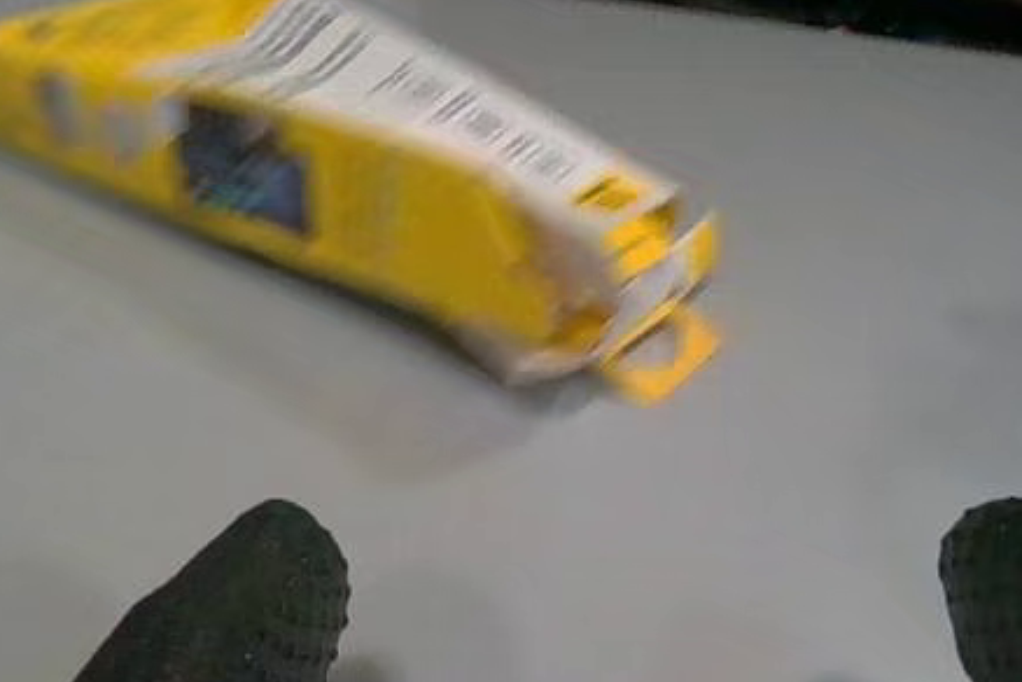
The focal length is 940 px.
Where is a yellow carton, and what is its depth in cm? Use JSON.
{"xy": [239, 99], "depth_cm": 20.1}
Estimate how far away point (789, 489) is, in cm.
19.1
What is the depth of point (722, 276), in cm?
26.9
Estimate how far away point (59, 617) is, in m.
0.133
